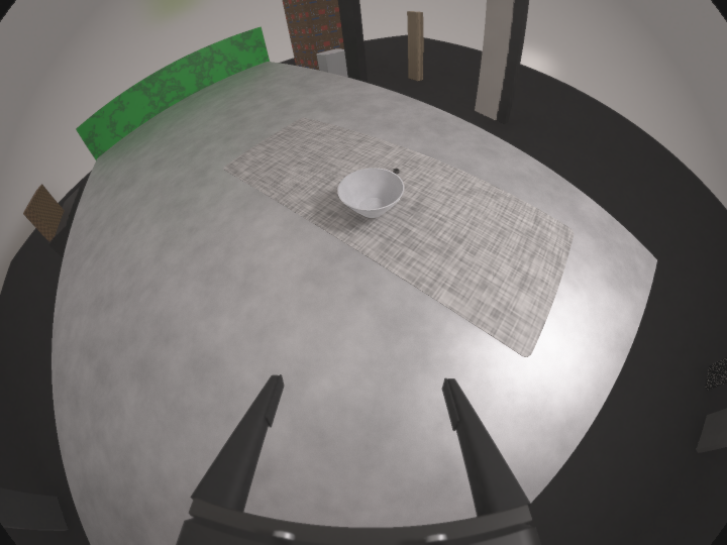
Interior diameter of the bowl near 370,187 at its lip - 8 centimetres
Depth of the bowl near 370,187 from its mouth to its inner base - 4 centimetres
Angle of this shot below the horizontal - 57 degrees
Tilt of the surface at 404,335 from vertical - 90 degrees
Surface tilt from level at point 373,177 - 59 degrees
